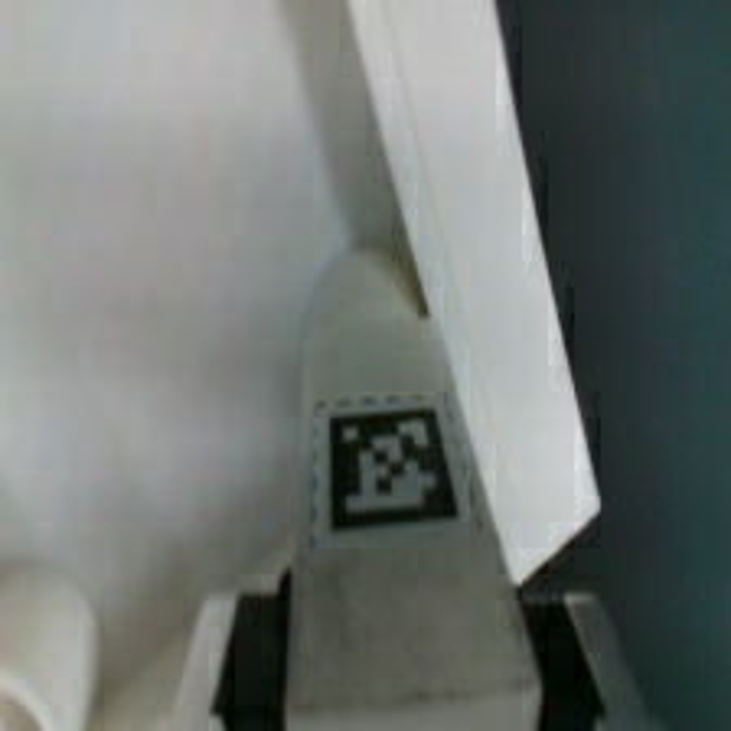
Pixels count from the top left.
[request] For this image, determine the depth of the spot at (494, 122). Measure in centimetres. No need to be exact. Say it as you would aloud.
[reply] twelve centimetres
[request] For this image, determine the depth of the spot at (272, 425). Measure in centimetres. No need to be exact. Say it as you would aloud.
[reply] sixteen centimetres
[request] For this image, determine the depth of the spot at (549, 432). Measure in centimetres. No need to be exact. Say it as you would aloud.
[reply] fourteen centimetres
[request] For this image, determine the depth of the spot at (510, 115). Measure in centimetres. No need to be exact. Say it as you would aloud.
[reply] twelve centimetres
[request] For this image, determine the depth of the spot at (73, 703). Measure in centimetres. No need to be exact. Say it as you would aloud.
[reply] fifteen centimetres
